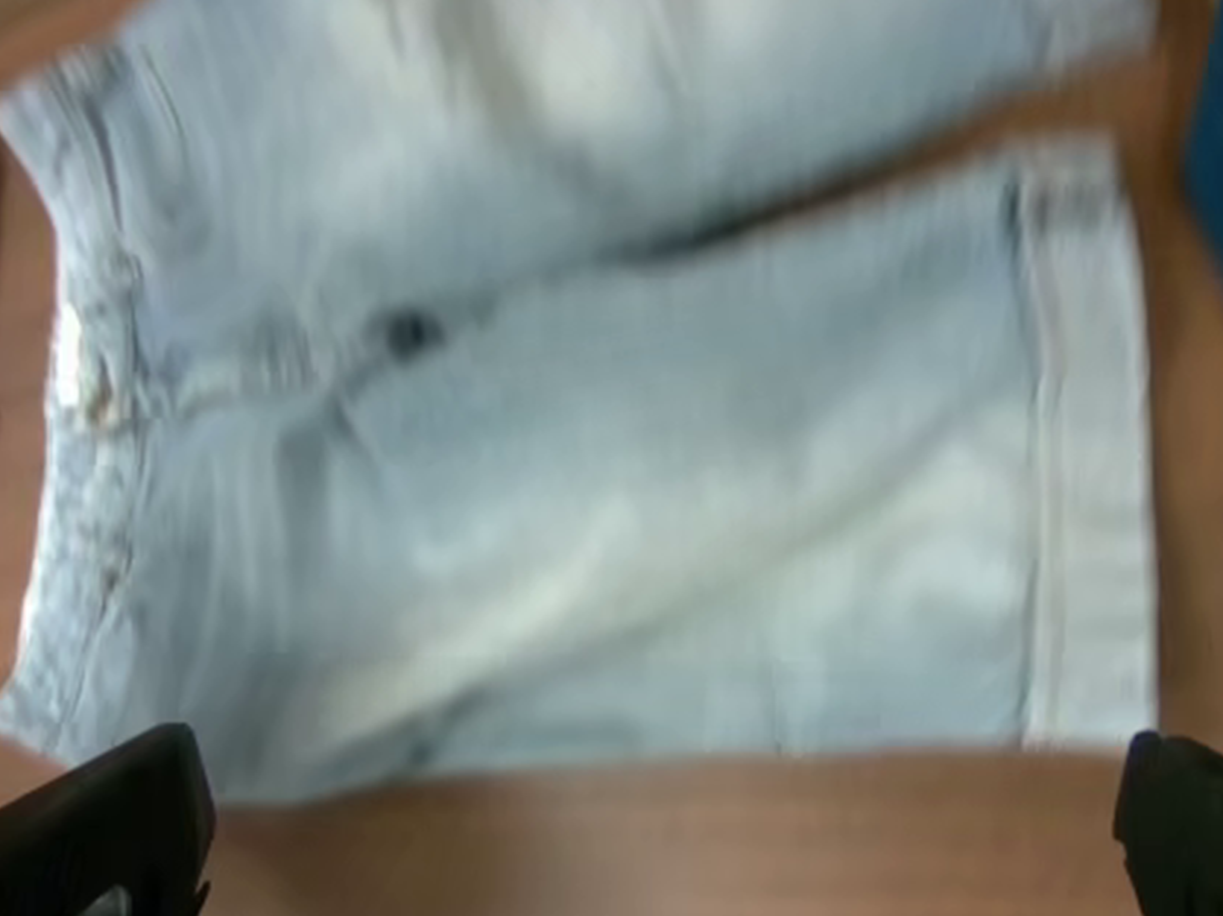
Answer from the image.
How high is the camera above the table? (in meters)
0.322m.
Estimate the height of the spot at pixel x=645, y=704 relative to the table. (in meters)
0.000m.
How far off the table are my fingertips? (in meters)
0.231m.
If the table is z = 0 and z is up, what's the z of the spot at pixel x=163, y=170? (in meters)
0.032m.
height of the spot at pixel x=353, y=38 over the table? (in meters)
0.029m.
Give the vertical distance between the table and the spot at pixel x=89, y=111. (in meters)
0.038m.
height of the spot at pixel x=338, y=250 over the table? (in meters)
0.017m.
